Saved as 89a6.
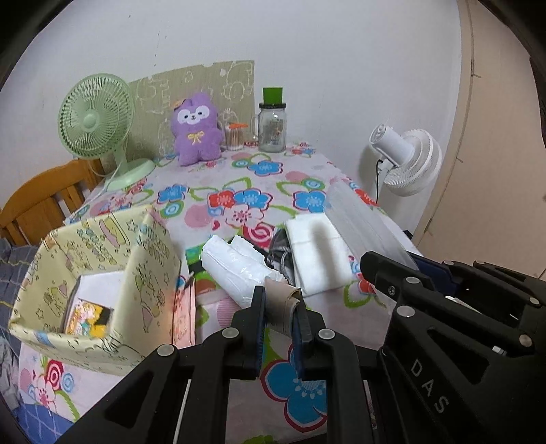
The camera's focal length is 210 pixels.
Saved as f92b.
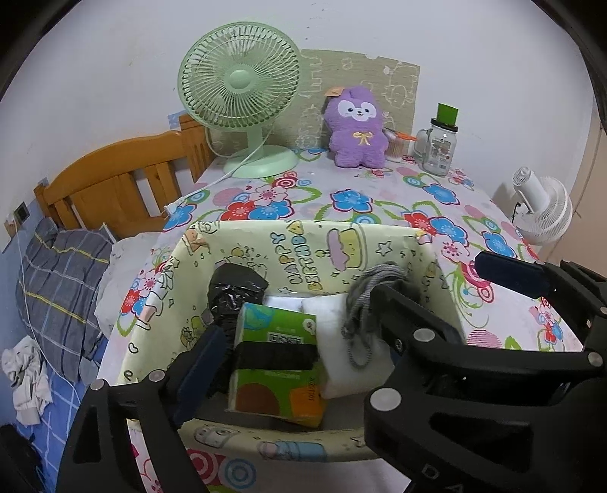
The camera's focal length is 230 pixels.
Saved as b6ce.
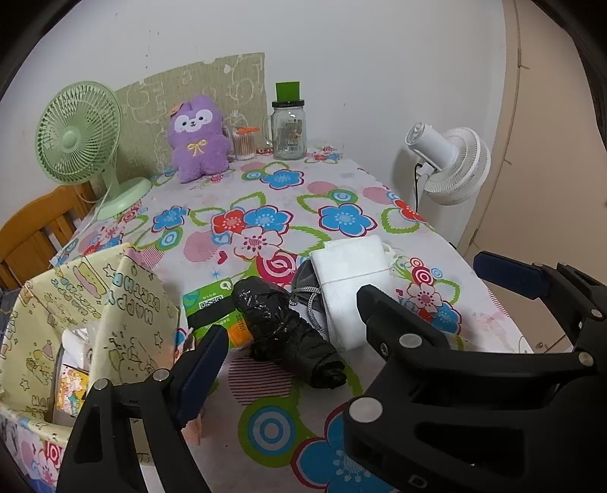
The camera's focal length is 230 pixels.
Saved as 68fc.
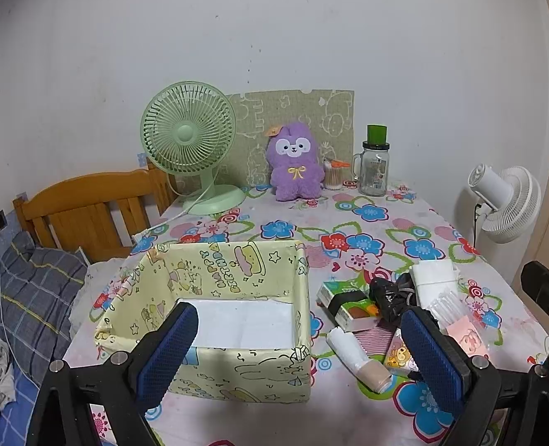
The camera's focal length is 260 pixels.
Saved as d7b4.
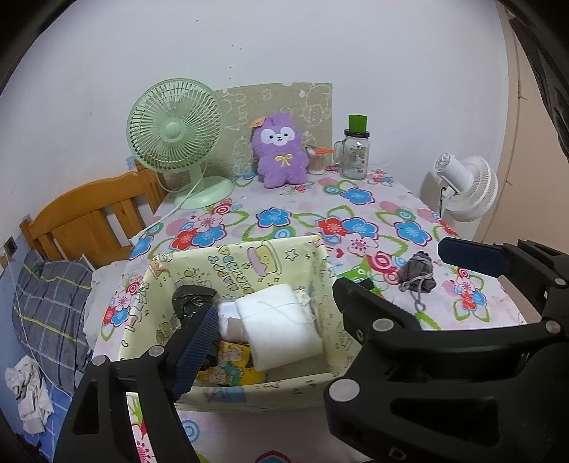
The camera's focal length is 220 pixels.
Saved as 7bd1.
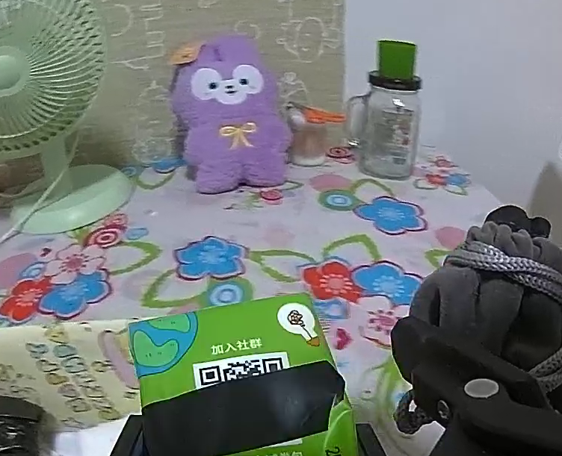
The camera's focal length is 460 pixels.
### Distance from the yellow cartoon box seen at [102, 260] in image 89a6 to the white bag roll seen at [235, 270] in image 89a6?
0.216 m

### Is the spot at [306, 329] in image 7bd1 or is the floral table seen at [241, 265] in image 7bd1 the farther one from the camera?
the floral table seen at [241, 265] in image 7bd1

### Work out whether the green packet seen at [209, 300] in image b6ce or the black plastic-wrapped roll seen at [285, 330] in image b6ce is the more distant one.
the green packet

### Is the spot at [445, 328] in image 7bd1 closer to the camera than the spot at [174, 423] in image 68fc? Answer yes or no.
yes

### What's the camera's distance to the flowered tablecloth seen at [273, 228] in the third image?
0.307 m

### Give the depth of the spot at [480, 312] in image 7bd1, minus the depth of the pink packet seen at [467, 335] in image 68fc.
-0.085 m

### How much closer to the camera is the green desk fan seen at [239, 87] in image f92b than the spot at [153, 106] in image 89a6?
0.188 m

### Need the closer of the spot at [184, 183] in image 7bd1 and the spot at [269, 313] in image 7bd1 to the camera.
the spot at [269, 313] in image 7bd1

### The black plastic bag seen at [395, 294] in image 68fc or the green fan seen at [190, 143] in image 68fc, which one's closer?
the black plastic bag

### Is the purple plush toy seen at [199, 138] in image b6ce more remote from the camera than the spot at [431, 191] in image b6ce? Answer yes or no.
no

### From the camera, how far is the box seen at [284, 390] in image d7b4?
0.117 m

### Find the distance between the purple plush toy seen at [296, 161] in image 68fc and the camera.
0.627 m

